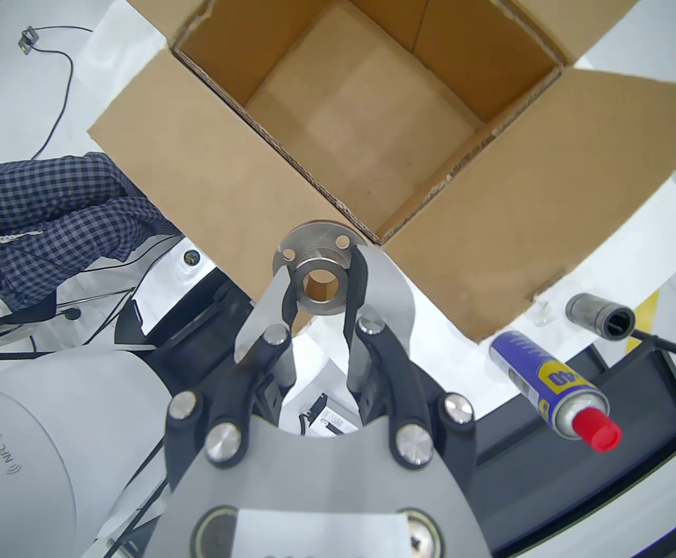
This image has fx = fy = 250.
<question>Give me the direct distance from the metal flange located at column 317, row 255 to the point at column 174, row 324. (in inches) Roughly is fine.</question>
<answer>33</answer>
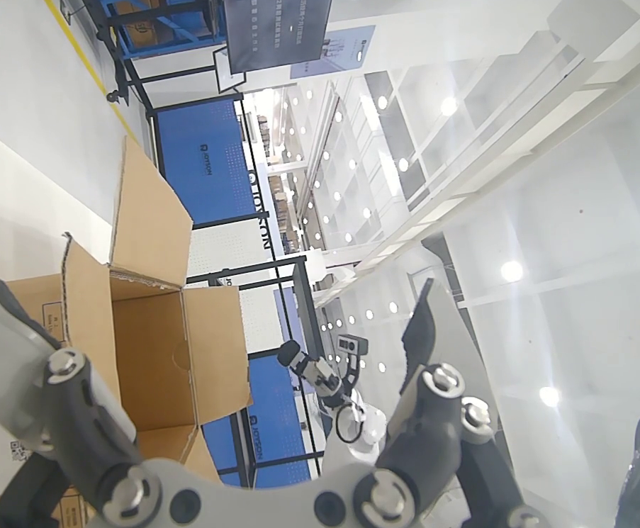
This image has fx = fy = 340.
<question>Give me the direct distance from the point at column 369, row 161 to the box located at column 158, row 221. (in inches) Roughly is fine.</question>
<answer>230</answer>
